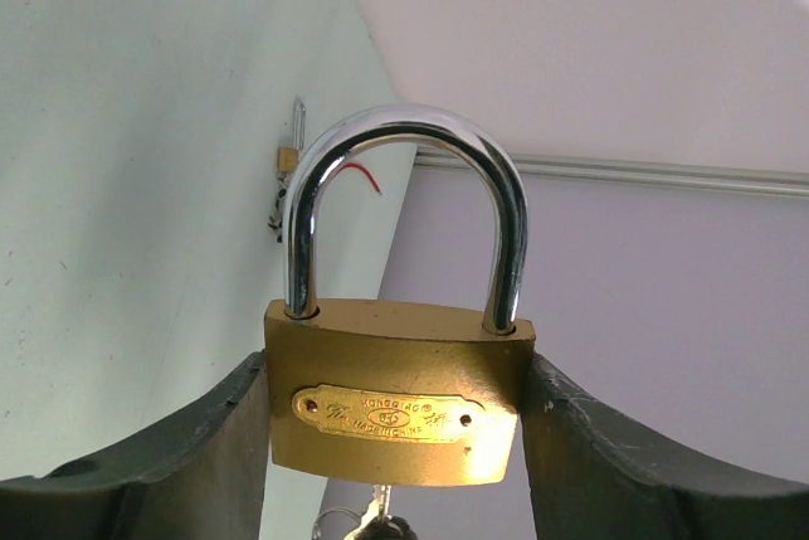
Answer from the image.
Query: Give me the depth of the brass padlock. Answer in millimeters. Roughly is fine.
Result: Roughly 131 mm from the viewpoint.
Query: What's the brass padlock's width in millimeters? Roughly is fine.
Result: Somewhere near 55 mm.
Query: how far between the brass padlock at 398,374 and the silver shackle at 405,122
Answer in millimeters. Roughly is fine.
Result: Somewhere around 58 mm.
